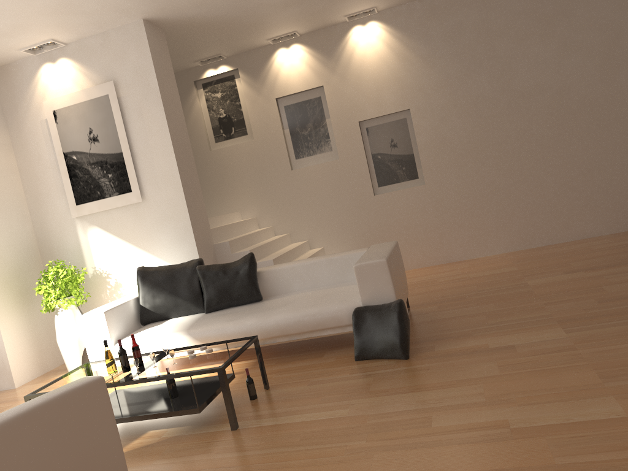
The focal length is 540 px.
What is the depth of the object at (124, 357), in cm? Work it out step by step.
Edges: (119, 339), (127, 372)
True size: about 24.8 cm
Apparent size = sqrt((127 - 119)^2 + (372 - 339)^2) = 34 px
Depth = focal length * true size / apparent size = 540 * 24.8 / 34 = 393.9 cm
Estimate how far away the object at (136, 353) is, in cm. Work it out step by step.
Edges: (132, 334), (140, 367)
True size: about 25.5 cm
Apparent size = sqrt((140 - 132)^2 + (367 - 334)^2) = 34 px
Depth = focal length * true size / apparent size = 540 * 25.5 / 34 = 405.0 cm
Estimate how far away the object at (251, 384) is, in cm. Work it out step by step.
Edges: (246, 368), (254, 399)
True size: about 24.3 cm
Apparent size = sqrt((254 - 246)^2 + (399 - 368)^2) = 32 px
Depth = focal length * true size / apparent size = 540 * 24.3 / 32 = 410.1 cm
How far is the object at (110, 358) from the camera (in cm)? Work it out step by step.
Edges: (105, 340), (113, 374)
True size: about 25.8 cm
Apparent size = sqrt((113 - 105)^2 + (374 - 340)^2) = 35 px
Depth = focal length * true size / apparent size = 540 * 25.8 / 35 = 398.1 cm
